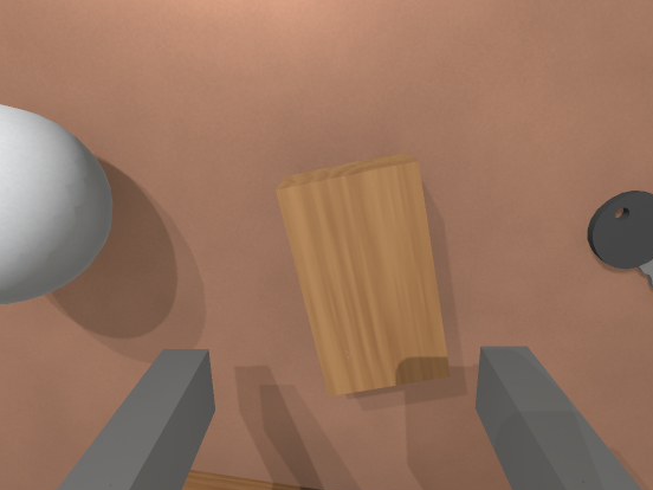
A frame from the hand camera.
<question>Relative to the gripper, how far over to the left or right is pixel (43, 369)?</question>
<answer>left by 103mm</answer>
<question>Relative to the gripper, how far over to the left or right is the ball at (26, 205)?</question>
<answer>left by 66mm</answer>
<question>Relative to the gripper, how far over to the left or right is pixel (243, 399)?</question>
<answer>left by 35mm</answer>
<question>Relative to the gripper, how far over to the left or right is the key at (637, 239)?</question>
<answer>right by 86mm</answer>
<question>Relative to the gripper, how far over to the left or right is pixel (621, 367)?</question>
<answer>right by 93mm</answer>
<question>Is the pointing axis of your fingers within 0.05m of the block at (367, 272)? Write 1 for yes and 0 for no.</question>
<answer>1</answer>
